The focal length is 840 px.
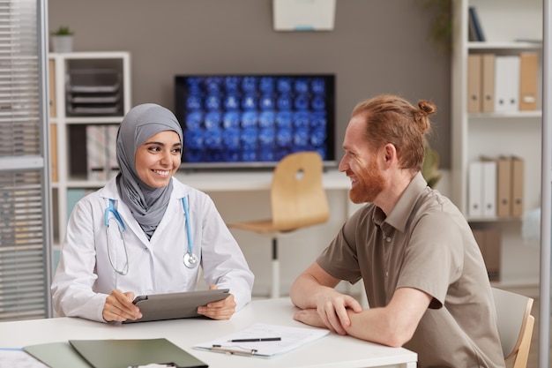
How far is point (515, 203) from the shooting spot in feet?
18.0

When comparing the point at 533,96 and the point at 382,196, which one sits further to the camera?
the point at 533,96

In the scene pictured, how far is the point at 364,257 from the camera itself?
2316mm

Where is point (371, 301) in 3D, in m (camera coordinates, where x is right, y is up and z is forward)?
(0.27, -0.33, 2.33)

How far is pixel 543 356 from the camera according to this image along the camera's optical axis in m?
2.87

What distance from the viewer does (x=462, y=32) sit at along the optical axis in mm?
5414

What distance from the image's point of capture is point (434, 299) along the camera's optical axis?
198 centimetres

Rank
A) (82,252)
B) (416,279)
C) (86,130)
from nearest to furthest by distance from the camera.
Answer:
(416,279), (82,252), (86,130)

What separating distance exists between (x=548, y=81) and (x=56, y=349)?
1857 mm

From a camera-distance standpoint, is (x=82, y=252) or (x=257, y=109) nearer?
(x=82, y=252)

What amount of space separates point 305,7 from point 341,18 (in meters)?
0.28

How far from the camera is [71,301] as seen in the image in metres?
2.23

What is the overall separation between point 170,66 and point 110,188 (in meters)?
3.21

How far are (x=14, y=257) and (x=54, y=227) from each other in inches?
95.2

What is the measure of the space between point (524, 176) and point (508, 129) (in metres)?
0.35

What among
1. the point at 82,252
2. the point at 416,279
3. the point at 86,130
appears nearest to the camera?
the point at 416,279

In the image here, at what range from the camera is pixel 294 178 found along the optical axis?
4.91 m

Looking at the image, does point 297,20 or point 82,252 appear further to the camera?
point 297,20

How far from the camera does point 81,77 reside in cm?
551

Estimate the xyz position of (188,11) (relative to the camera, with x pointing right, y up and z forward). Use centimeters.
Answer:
(-59, 116, 561)

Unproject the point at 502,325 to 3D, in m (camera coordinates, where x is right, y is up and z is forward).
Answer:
(0.60, -0.37, 2.20)

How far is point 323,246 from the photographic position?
18.8 feet

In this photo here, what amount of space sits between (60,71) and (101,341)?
354 cm
